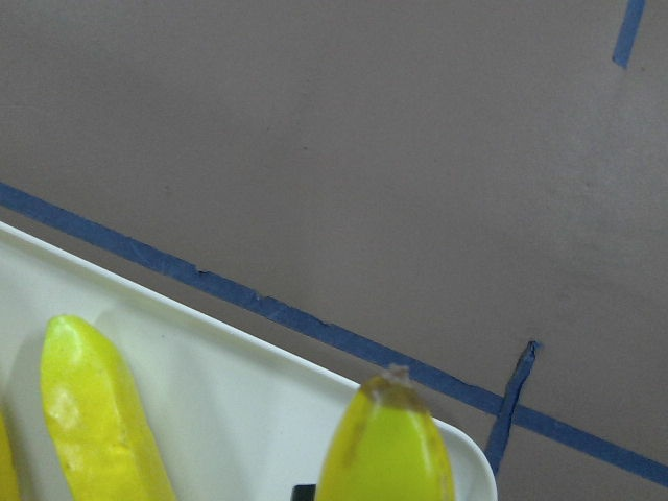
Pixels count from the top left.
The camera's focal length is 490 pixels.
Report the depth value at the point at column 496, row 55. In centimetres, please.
Approx. 27 cm
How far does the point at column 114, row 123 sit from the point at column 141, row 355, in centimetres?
Approx. 11 cm
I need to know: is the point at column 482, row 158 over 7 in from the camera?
Yep
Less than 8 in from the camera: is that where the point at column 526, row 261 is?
Nope
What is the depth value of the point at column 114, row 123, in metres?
Approx. 0.24 m
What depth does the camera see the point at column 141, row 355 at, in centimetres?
Approx. 22 cm
